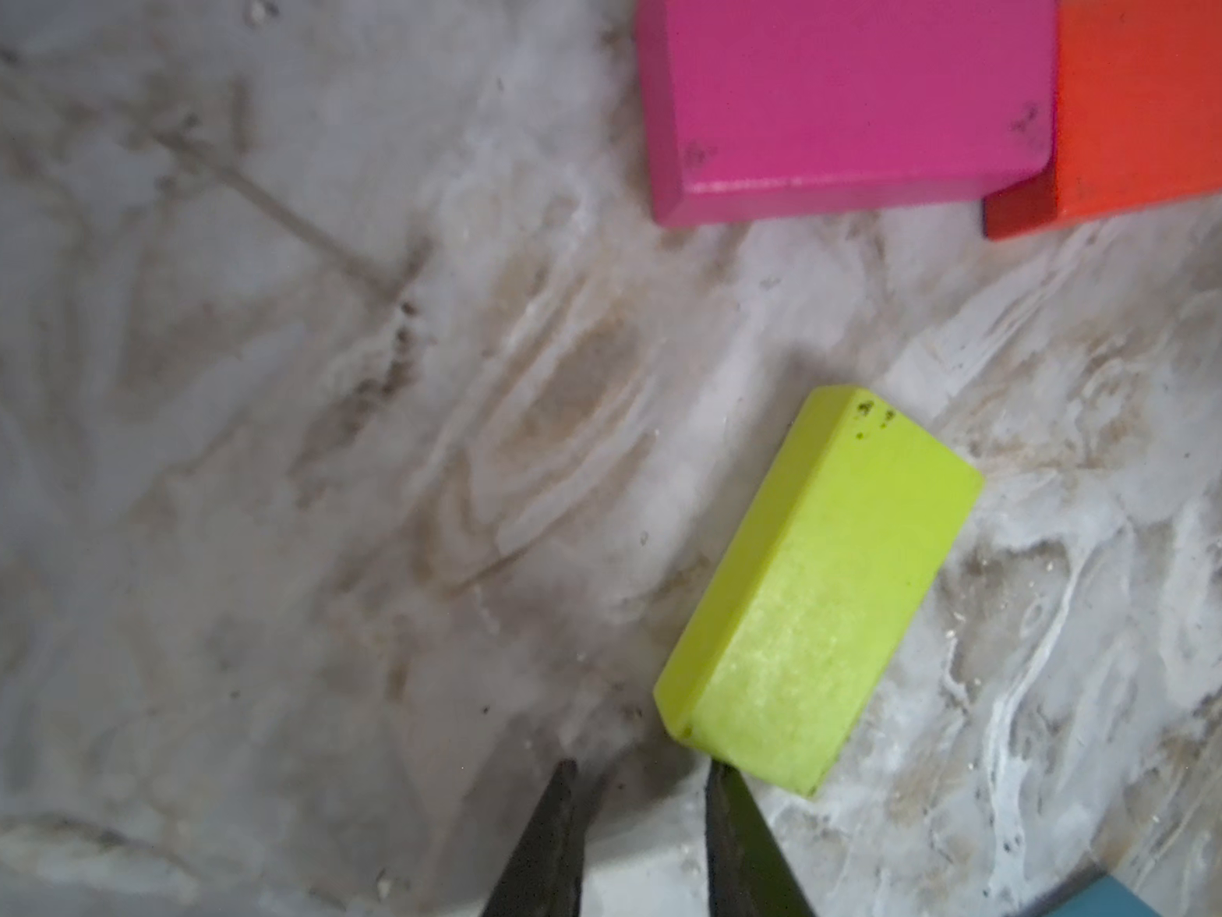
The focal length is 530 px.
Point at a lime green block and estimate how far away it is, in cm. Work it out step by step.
Pixel: (831, 563)
Edge pixels: (725, 761), (906, 420)
Size in pixels = sqrt((906 - 725)^2 + (761 - 420)^2) = 386 px
True size: about 5.9 cm
Distance from the camera = focal length * true size / size in pixels = 530 * 5.9 / 386 = 8.1 cm
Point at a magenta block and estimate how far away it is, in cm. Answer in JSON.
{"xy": [815, 105], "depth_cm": 7.1}
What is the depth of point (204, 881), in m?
0.09
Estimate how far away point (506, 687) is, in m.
0.09
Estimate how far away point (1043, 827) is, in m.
0.13
